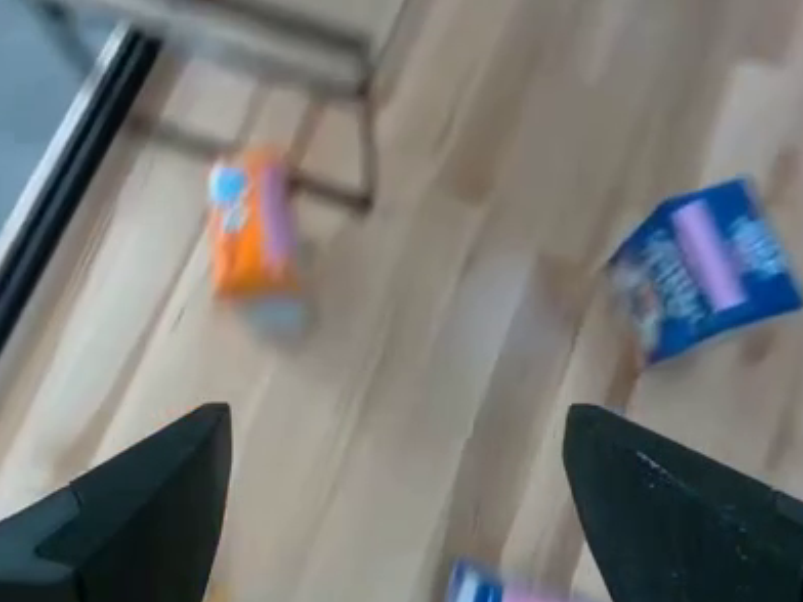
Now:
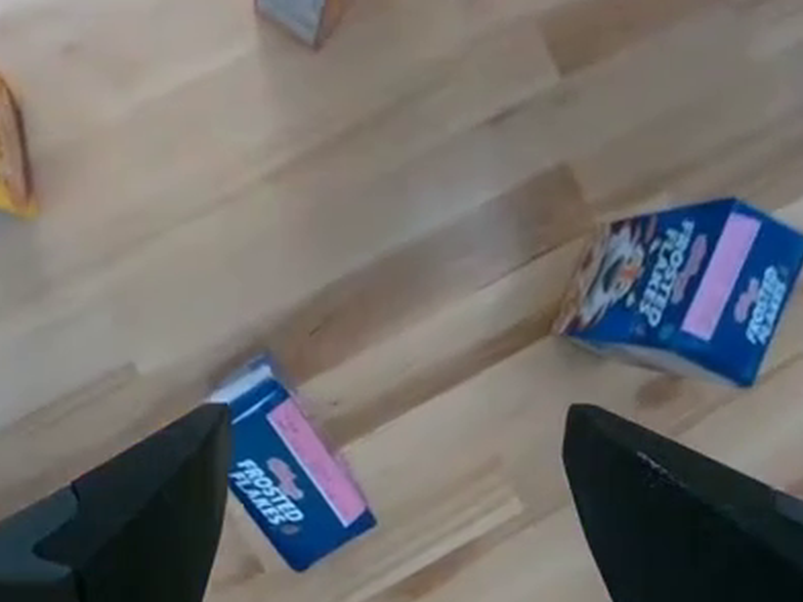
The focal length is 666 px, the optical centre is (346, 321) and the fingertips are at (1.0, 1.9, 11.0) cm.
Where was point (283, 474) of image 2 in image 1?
out of view
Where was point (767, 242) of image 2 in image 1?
[719, 204]
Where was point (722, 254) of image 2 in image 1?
[700, 236]
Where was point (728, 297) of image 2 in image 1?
[731, 261]
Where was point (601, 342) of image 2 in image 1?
[676, 354]
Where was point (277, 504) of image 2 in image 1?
out of view
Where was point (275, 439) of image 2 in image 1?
out of view
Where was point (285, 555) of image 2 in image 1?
out of view
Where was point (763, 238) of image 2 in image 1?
[714, 204]
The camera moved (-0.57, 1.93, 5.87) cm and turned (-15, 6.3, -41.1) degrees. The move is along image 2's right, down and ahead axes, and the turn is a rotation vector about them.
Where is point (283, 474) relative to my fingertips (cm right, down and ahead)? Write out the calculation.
Same point in image 1: out of view, so can't triangulate
Depth ≈ 25.6 cm
Right of the camera = (x − centre x) × depth ÷ focal length = (283 − 346) × 25.6 ÷ 666 = -2.4 cm
Down from the camera = (y − centre y) × depth ÷ focal length = (474 − 321) × 25.6 ÷ 666 = 5.9 cm
From the fingertips = (right, down, depth) − fingertips = (-2.4, 5.9, 25.6) − (1.0, 1.9, 11.0) = (-3.4, 4.0, 14.6) cm
Is that point where the fingertips would close? no
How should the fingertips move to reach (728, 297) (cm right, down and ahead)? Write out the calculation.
Same point in image 1: (731, 261)
Lens distortion: small
Without the rotation = (731, 261) rotated by (15, -6.3, 41.1) degrees = (651, 338)
Disparity in x = 651 − 728 = -77 px
Pixels from centre = 651 − 346 = 305 px
Depth = (focal length × move right − pixels from centre × move ahead) ÷ disparity = (666 × (-0.57) − 305 × 5.87) ÷ (-77) = (-379.62 − 1790.35) ÷ (-77) = -2169.97 ÷ (-77) = 28.2 cm
Right of the camera = (x − centre x) × depth ÷ focal length = (728 − 346) × 28.2 ÷ 666 = 16.2 cm
Down from the camera = (y − centre y) × depth ÷ focal length = (297 − 321) × 28.2 ÷ 666 = -1.0 cm
From the fingertips = (right, down, depth) − fingertips = (16.2, -1.0, 28.2) − (1.0, 1.9, 11.0) = (15.2, -2.9, 17.2) cm
Is that point where the fingertips would close? no
